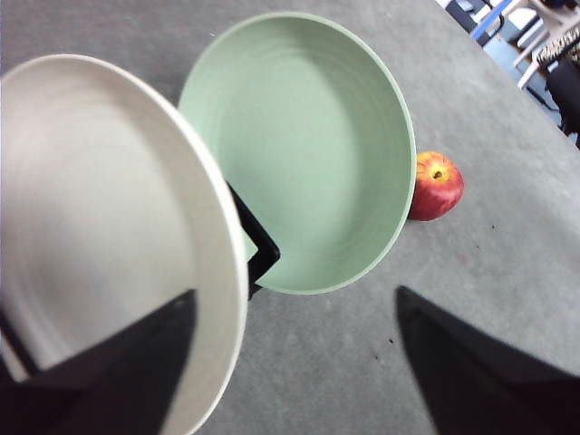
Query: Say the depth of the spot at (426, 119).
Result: Around 585 millimeters.
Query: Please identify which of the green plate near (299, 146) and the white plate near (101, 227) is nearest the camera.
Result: The white plate.
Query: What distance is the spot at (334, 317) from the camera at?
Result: Around 374 millimeters.
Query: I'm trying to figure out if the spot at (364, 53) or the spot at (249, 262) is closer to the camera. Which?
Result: The spot at (364, 53).
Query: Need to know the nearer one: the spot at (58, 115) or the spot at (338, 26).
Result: The spot at (58, 115).
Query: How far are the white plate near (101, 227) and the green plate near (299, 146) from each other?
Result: Around 145 millimeters.
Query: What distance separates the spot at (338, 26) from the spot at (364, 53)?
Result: Around 25 millimeters.
